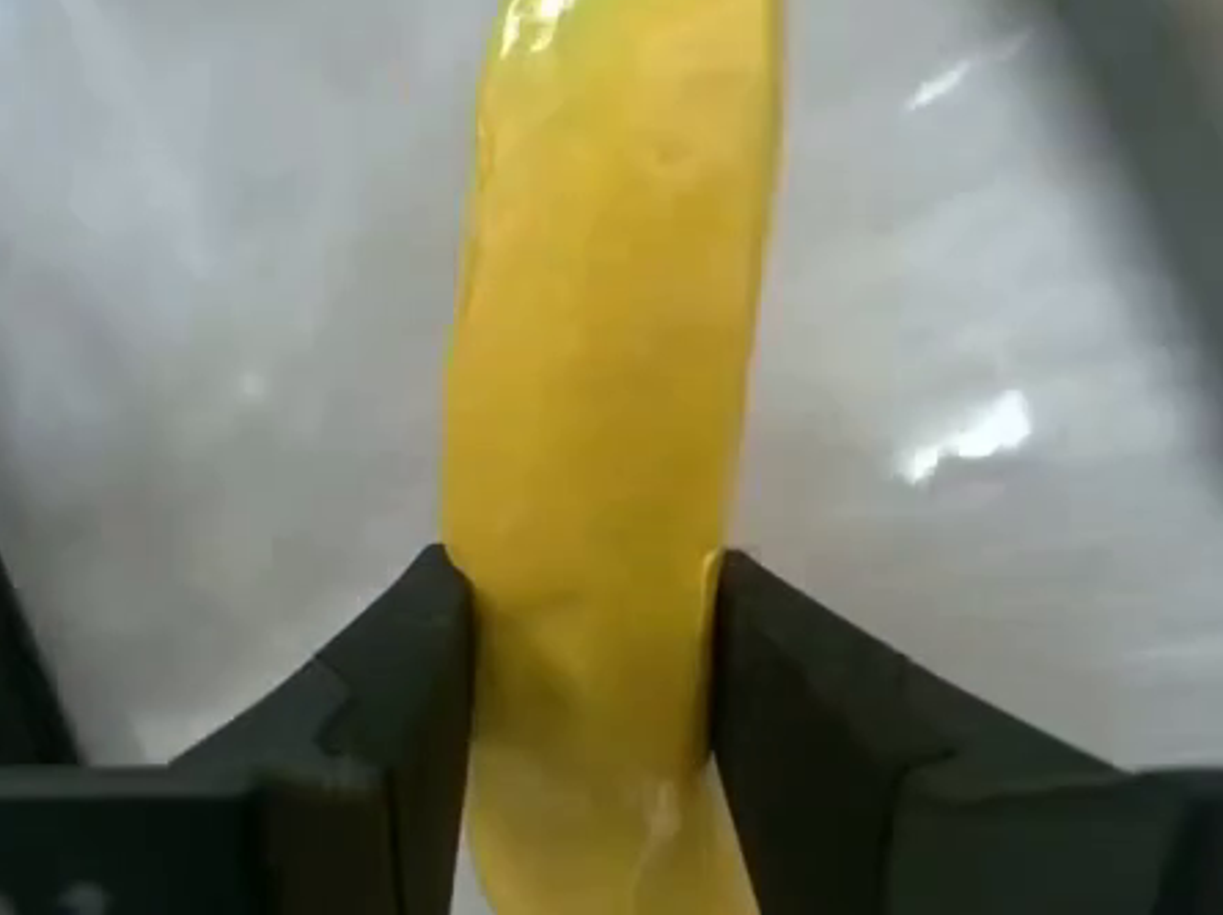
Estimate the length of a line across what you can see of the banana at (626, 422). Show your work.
Actual size ≈ 2.9 cm
Edges: (446, 416), (740, 426)
Size in the image = √((740 - 446)² + (426 - 416)²) = 294 px
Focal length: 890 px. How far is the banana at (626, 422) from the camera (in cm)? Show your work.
Distance from the camera = focal length · actual size / size in the image = 890 · 2.9 / 294 = 8.8 cm
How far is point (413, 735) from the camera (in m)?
0.067
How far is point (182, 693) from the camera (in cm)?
18.5
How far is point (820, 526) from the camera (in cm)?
15.2
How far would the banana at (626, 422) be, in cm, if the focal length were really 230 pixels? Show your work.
Distance from the camera = focal length · actual size / size in the image = 230 · 2.9 / 294 = 2.3 cm
